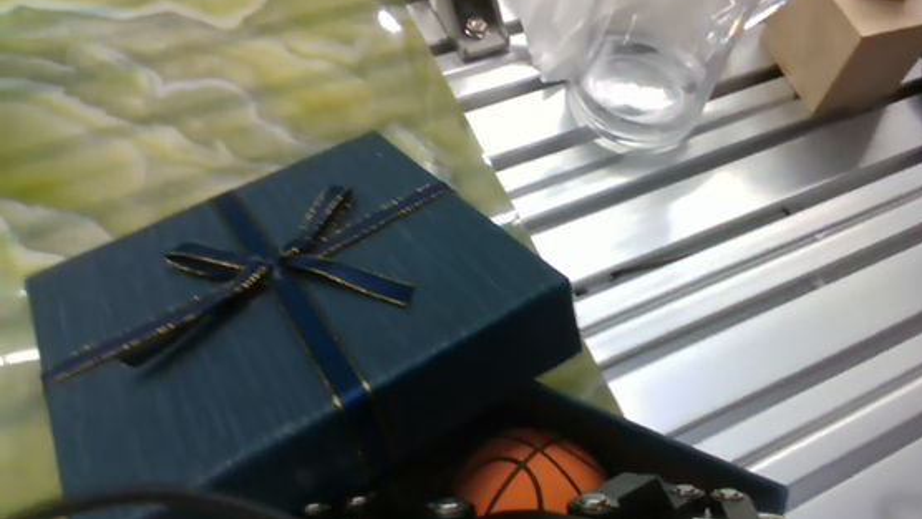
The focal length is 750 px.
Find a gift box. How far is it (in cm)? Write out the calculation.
Pixel: (289, 332)
Opposite edges: (55, 440), (520, 245)
Size in the image = √((520 − 55)² + (440 − 245)²) = 504 px
Real size ≈ 14.8 cm
Depth = focal length × real size / size in the image = 750 × 14.8 / 504 = 22.0 cm
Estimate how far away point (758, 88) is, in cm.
41.6
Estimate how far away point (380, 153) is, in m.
0.311
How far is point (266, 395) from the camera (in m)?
0.216
